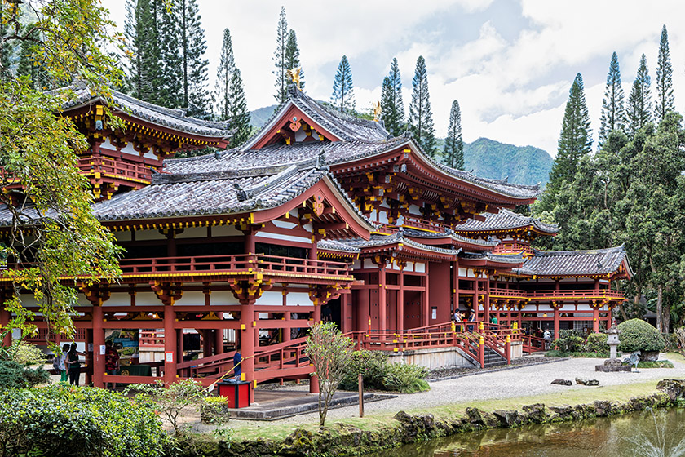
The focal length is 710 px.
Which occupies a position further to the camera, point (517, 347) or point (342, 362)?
point (517, 347)

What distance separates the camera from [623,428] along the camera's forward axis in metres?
18.2

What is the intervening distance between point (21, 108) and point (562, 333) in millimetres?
34904

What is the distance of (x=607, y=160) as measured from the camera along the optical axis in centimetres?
5094

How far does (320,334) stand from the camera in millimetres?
15320

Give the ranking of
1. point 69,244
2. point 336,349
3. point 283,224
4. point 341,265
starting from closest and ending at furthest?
1. point 69,244
2. point 336,349
3. point 283,224
4. point 341,265

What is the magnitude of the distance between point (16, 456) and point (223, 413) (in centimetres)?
436

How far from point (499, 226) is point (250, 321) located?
31.2 meters

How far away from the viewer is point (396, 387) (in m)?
22.0

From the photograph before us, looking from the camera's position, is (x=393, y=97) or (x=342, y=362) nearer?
(x=342, y=362)

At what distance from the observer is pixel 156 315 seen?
2200 centimetres

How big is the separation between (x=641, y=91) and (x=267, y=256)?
54.2 meters

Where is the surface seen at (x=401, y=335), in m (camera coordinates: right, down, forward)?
(2.18, 3.95, 26.14)

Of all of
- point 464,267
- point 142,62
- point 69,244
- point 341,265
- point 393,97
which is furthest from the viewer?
point 393,97

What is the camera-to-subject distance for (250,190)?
1755 cm

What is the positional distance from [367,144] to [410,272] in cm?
560

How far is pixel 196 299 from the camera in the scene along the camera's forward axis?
60.8ft

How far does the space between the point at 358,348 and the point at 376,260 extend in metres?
3.47

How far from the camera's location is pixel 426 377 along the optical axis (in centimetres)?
2575

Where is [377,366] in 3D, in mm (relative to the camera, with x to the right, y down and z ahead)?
(1121, 4342, 22406)

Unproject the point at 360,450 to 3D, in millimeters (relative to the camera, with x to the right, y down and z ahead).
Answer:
(362, 4583, 14625)

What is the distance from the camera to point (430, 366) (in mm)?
27656

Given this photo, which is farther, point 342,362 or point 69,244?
point 342,362
